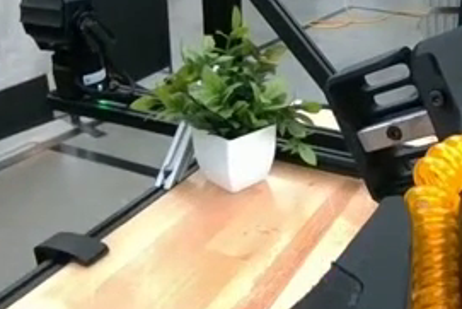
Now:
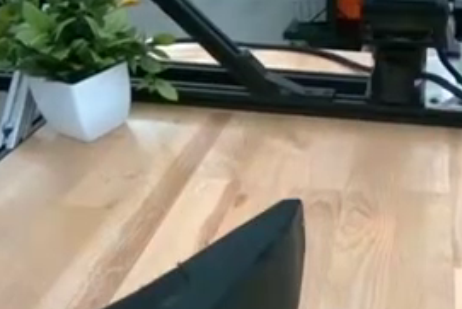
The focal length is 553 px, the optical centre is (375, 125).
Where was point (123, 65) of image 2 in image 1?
[273, 127]
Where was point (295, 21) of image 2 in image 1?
hidden
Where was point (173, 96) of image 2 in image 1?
[312, 160]
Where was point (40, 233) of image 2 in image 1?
[184, 272]
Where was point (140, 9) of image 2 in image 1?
[296, 78]
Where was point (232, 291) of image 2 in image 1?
on the gripper
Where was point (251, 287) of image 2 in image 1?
on the gripper
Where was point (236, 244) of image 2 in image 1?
on the gripper
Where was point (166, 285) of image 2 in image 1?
on the gripper
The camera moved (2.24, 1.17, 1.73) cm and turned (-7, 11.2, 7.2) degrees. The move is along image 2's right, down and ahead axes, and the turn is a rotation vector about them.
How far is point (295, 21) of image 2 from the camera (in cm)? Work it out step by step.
In image 1: hidden, so can't triangulate
Estimated depth ≈ 274.1 cm
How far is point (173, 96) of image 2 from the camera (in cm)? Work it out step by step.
In image 1: (312, 160)
Lens distortion: small
Corrected for the turn = (312, 160) rotated by (7, -11.2, -7.2) degrees = (200, 107)
Disparity in x = 200 − 173 = 27 px
Pixels from centre = 200 − 375 = -175 px
Depth = (focal length × move right − pixels from centre × move ahead) ÷ disparity = (553 × 2.24 − (-175) × 1.73) ÷ 27 = (1238.72 − (-302.75)) ÷ 27 = 1541.47 ÷ 27 = 57.1 cm
